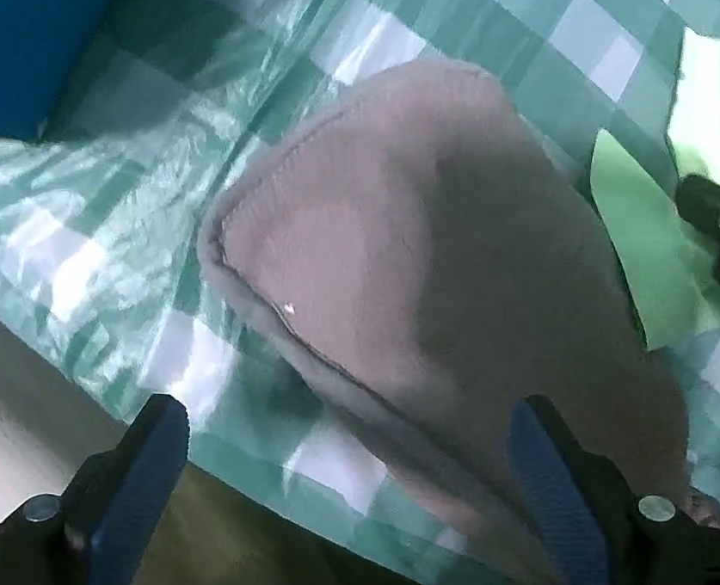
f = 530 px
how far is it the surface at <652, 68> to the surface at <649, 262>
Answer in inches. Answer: 3.1
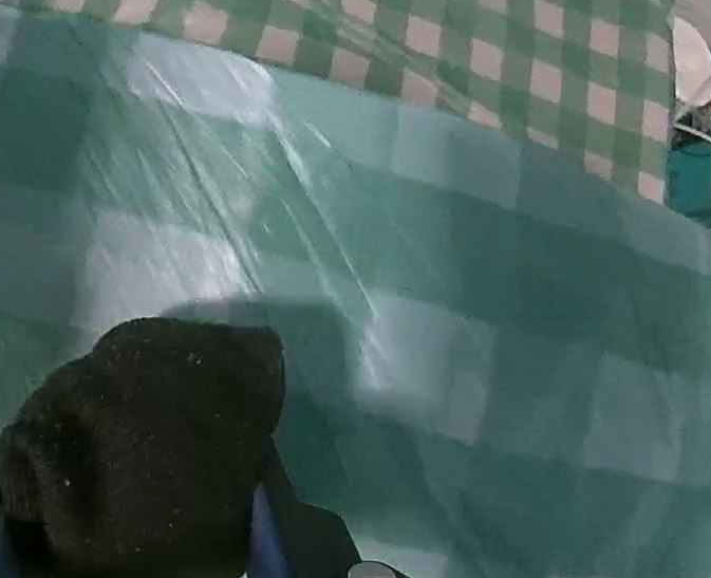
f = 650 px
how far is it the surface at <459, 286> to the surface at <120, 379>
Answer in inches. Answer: 3.5
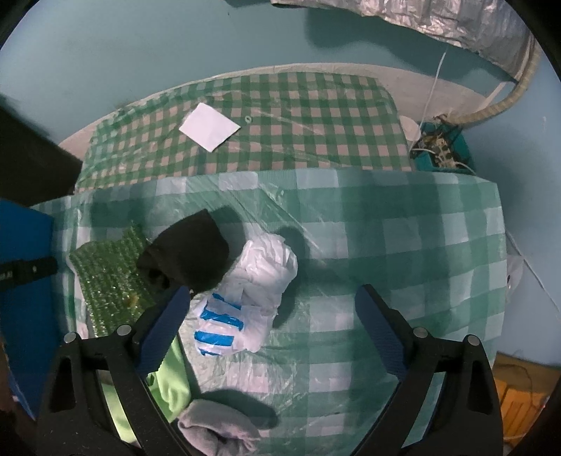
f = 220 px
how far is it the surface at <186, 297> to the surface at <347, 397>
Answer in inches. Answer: 6.3
